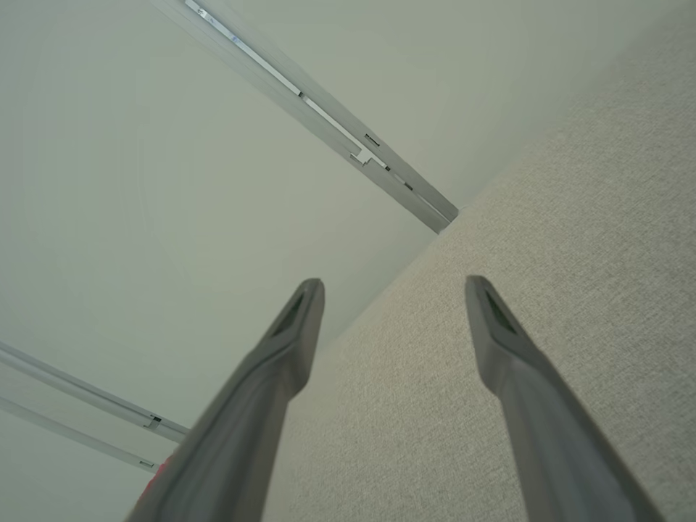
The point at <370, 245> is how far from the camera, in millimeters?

Roughly 824 mm.

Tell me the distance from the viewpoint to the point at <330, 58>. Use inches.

That's 26.3 in.

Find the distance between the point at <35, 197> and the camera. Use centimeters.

It's roughly 82.6 cm from the lens.

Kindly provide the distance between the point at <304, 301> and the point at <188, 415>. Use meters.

I'd say 1.199 m.

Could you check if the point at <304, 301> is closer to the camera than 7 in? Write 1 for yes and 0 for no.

1

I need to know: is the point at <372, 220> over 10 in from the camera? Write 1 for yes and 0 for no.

1

